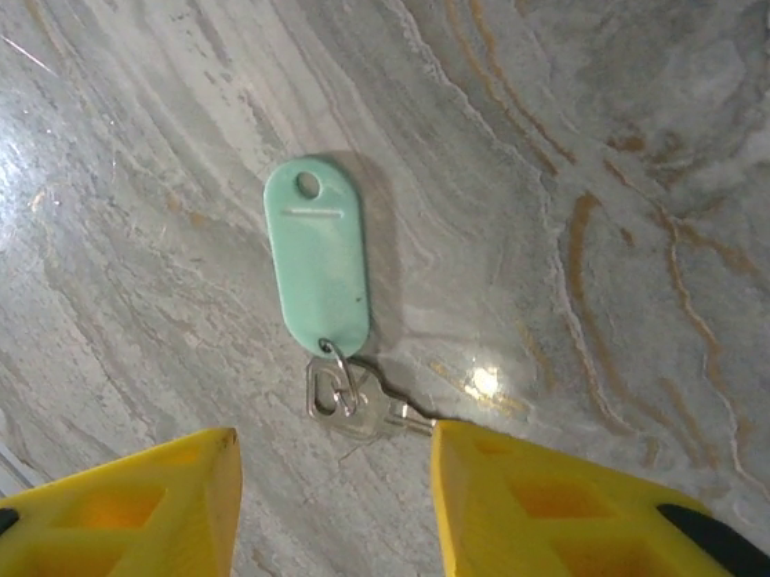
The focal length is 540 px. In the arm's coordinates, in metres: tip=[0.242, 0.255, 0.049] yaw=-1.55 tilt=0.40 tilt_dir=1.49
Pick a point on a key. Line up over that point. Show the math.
Key: at (381, 414)
Where the gripper would land: (395, 344)
Gap right in the image: about -0.002 m
Gap up in the image: about -0.020 m
Image right, in the arm's axes = (cos(yaw), sin(yaw)) = (cos(-1.55), sin(-1.55)) = (0.021, -1.000)
Image up, in the arm's axes = (-sin(yaw), cos(yaw)) = (1.000, 0.021)
Move = gap right * image right + gap up * image up = -0.002 * (0.021, -1.000) + (-0.020) * (1.000, 0.021) = (-0.020, 0.002) m
Target = tip + move = (0.242, 0.255) + (-0.020, 0.002) = (0.222, 0.257) m
Distance to move = sqrt((-0.020)^2 + 0.002^2) = 0.02010 m
Lined up before the move (within 0.02 m)? 0.02010 >= 0.02, so no
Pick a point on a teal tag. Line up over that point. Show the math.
Teal tag: at (311, 200)
Where the gripper would land: (395, 344)
Gap right in the image: about -0.018 m
Gap up in the image: about 0.033 m
Image right, in the arm's axes = (cos(yaw), sin(yaw)) = (cos(-1.55), sin(-1.55)) = (0.021, -1.000)
Image up, in the arm's axes = (-sin(yaw), cos(yaw)) = (1.000, 0.021)
Move = gap right * image right + gap up * image up = -0.018 * (0.021, -1.000) + 0.033 * (1.000, 0.021) = (0.033, 0.019) m
Target = tip + move = (0.242, 0.255) + (0.033, 0.019) = (0.275, 0.274) m
Distance to move = sqrt(0.033^2 + 0.019^2) = 0.038 m
Lined up before the move (within 0.02 m)? 0.038 >= 0.02, so no
